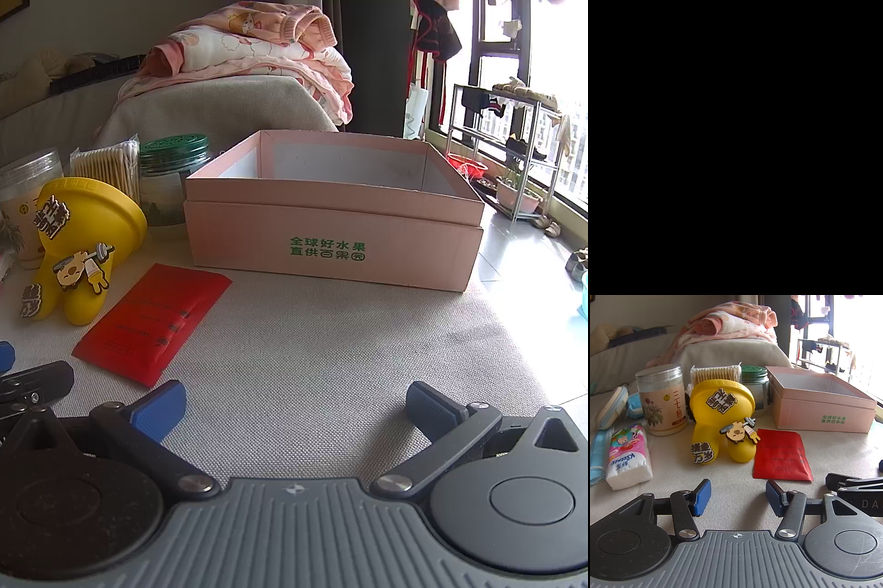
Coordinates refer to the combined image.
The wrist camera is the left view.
Q1. How far away from the viewer does the worktop at (336, 353) sit?
A1. 17.3 centimeters

Q2. Order the spot at (562, 338) and the spot at (571, 208) by distance to the camera: which is closest?
A2. the spot at (562, 338)

Q3. What margin of depth does the spot at (246, 241) have over the spot at (299, 407)?
A3. 8.1 centimeters

Q4. Depth estimate for the spot at (270, 133), please.
A4. 35.1 centimeters

Q5. In this picture, how far from the camera is the spot at (333, 102)?
A5. 49.0 centimeters

Q6. At what distance from the camera does the spot at (145, 330) appear?
A6. 18.1 centimeters

Q7. Quick check: how far is the spot at (333, 102) from the worktop at (336, 353)?
A7. 47.1 centimeters

